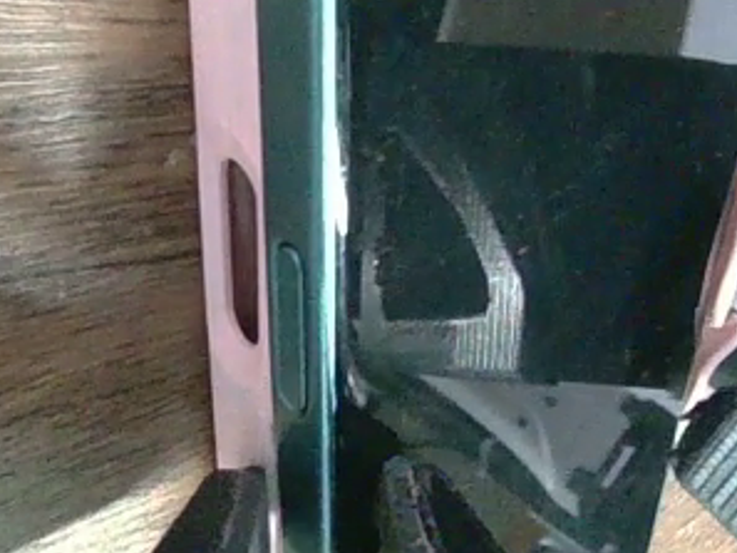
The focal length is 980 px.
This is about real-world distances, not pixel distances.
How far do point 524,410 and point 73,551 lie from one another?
4.9 cm

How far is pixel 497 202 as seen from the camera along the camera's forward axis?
90mm

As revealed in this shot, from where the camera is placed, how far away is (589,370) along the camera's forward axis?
0.11 meters

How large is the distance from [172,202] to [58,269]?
0.01 meters

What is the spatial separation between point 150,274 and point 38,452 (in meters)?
0.02

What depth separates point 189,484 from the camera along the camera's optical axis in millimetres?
106

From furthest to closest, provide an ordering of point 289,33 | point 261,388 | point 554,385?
1. point 554,385
2. point 261,388
3. point 289,33

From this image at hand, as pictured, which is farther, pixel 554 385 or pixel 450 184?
pixel 554 385

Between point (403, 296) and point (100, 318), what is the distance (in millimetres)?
27

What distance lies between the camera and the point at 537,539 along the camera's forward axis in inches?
4.89

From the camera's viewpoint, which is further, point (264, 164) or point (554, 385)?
point (554, 385)

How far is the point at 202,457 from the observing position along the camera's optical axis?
4.17 inches

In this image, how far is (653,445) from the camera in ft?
0.43

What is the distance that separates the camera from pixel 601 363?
0.11m

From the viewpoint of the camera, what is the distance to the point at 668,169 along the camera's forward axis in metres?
0.11

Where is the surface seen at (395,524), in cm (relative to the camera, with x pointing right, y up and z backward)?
(0.2, -2.0, -8.3)

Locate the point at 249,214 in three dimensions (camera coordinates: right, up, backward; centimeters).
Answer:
(-1.0, 0.5, -8.1)

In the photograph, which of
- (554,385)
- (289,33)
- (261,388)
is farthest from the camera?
(554,385)

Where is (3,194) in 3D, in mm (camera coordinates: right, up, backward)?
(-28, 6, -73)

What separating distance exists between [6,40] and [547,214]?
53 mm

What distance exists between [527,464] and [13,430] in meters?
0.06

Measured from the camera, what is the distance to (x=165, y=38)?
0.08 metres

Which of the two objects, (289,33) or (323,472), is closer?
(289,33)
